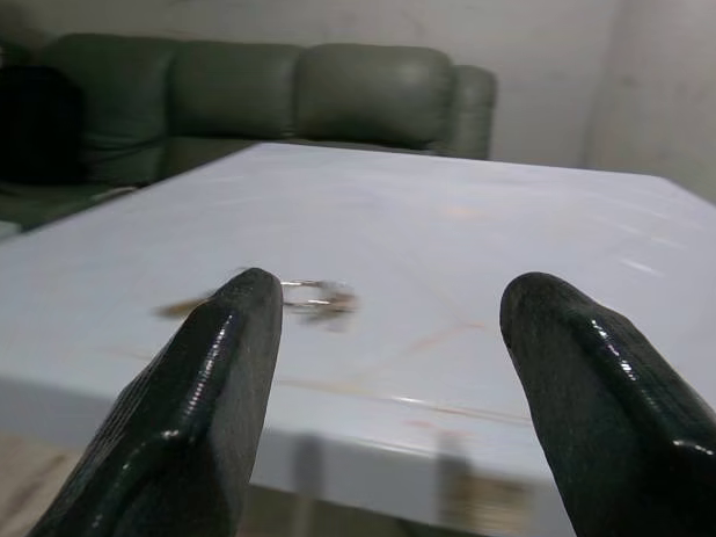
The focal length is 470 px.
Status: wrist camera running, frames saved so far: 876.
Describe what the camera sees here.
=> Two dark gripper fingers reach over a white table that has a blurry metal ring with something brownish attached to it. Behind the table is a dark green sofa against a pale wall. A black item rests on the left side of the sofa.
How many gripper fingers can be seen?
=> Two gripper fingers can be seen.
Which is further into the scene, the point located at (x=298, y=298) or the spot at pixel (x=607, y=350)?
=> The point located at (x=298, y=298) is farther.
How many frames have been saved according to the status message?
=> 876 frames
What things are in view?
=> There is a white table, a blurry metal ring with brownish parts, a green sofa, a black item on the sofa, a pale wall and two dark gripper fingers.
